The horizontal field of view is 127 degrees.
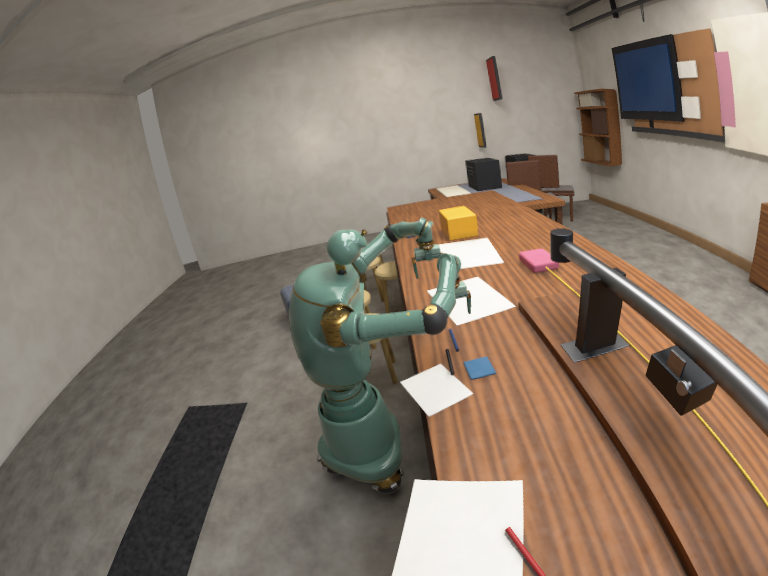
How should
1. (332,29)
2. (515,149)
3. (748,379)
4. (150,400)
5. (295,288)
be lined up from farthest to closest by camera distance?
(515,149), (332,29), (150,400), (295,288), (748,379)

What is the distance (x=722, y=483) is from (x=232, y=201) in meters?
6.900

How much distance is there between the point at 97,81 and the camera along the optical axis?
11.329 feet

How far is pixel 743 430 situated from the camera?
1.949 feet

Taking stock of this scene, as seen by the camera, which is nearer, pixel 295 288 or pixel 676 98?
pixel 295 288

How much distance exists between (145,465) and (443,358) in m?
2.327

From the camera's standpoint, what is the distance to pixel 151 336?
13.012 feet

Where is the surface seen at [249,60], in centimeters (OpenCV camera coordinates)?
(-236.0, -399.1, 484.1)

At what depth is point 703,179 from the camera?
298.6cm

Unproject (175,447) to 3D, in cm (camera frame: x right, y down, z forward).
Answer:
(-155.7, 119.1, 206.8)

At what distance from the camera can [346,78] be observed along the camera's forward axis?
5100mm

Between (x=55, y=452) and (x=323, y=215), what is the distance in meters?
5.441

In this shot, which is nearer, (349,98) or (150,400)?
(150,400)

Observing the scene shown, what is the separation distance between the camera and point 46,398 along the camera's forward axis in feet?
8.716

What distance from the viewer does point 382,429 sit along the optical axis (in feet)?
5.021

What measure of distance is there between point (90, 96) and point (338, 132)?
458.6 cm

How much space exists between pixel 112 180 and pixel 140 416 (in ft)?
14.398

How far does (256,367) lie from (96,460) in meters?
1.759

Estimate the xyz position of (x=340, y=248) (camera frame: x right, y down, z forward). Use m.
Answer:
(-0.151, -0.137, 1.189)

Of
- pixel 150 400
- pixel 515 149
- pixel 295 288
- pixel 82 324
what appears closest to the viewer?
pixel 295 288

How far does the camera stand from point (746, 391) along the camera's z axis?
0.405 metres

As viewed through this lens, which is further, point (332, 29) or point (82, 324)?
point (332, 29)

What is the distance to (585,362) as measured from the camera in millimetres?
1078
